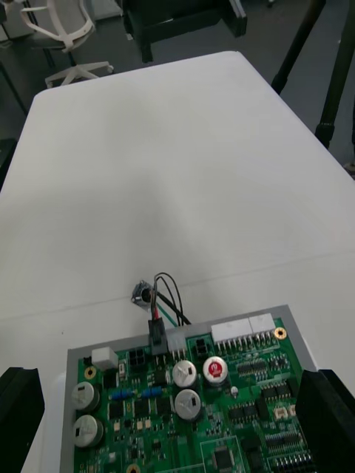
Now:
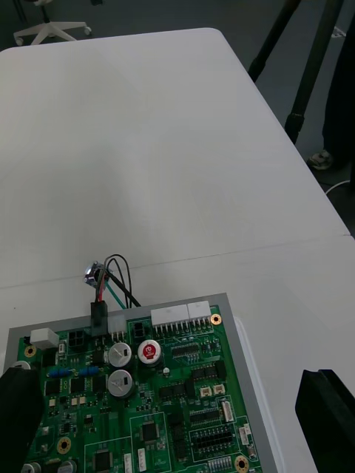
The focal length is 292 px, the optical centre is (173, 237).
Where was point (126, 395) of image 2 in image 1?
[194, 418]
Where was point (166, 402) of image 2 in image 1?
[237, 425]
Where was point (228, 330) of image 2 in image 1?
[296, 345]
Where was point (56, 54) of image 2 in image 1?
[87, 90]
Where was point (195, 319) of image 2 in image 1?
[259, 334]
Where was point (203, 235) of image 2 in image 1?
[245, 249]
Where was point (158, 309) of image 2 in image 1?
[219, 324]
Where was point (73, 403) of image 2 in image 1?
[138, 427]
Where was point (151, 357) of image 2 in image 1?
[218, 375]
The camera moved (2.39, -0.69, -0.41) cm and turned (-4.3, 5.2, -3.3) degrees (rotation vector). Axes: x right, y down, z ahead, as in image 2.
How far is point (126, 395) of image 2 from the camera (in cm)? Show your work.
In image 1: (194, 418)
Lens distortion: small
Without the rotation = (194, 418) rotated by (4.3, -5.2, 3.3) degrees = (158, 389)
Parallax in x = 158 - 126 = 32 px
Pixels from centre = 158 - 173 = -15 px
Depth = (focal length * move right - pixels from centre * move ahead) / parallax = (292 * 2.39 - (-15) * (-0.41)) / 32 = (697.88 - 6.15) / 32 = 691.73 / 32 = 21.6 cm
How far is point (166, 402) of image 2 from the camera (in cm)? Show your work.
In image 1: (237, 425)
Lens distortion: small
Without the rotation = (237, 425) rotated by (4.3, -5.2, 3.3) degrees = (198, 396)
Parallax in x = 198 - 166 = 32 px
Pixels from centre = 198 - 173 = 25 px
Depth = (focal length * move right - pixels from centre * move ahead) / parallax = (292 * 2.39 - 25 * (-0.41)) / 32 = (697.88 - (-10.25)) / 32 = 708.13 / 32 = 22.1 cm
